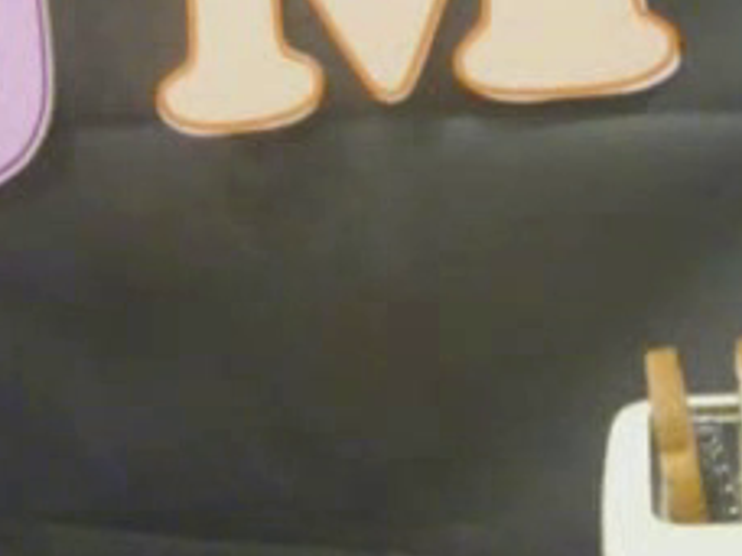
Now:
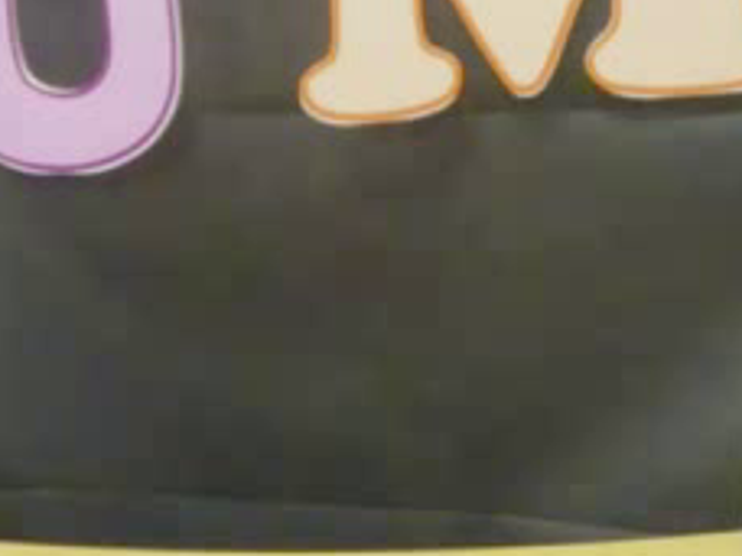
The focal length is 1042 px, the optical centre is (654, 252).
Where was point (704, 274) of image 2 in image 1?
[602, 291]
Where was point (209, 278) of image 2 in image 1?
[87, 298]
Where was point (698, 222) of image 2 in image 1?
[585, 236]
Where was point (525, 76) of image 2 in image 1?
[390, 79]
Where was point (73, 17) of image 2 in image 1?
out of view
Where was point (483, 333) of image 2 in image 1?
[361, 358]
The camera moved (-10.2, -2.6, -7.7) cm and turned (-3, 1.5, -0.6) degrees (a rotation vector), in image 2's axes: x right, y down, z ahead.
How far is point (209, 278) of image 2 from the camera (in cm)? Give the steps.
Same point in image 1: (87, 298)
Lens distortion: too large to triangulate
Depth ≈ 80.8 cm
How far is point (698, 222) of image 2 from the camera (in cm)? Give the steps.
Same point in image 1: (585, 236)
Lens distortion: small
With the camera's turn undone = (585, 236) rotated by (3, -1.5, 0.6) degrees = (558, 180)
Parallax in x = 558 − 698 = -140 px
Pixels from centre = 558 − 654 = -96 px
Depth = (focal length × move right − pixels from centre × move ahead) ÷ parallax = (1042 × (-10.2) − (-96) × (-7.7)) ÷ (-140) = (-10628.4 − 739.2) ÷ (-140) = -11367.6 ÷ (-140) = 81.2 cm
